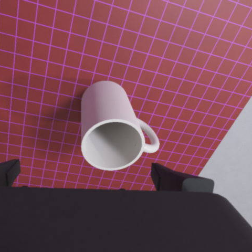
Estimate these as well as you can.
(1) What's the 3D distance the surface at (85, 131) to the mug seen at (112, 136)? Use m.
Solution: Close to 0.081 m.
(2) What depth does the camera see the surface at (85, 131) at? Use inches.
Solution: Close to 8.8 in.
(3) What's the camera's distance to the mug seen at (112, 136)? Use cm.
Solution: That's 30.2 cm.
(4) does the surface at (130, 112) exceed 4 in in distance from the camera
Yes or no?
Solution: yes
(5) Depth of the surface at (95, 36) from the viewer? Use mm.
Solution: 272 mm or so.
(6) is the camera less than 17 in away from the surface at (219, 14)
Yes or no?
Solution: yes
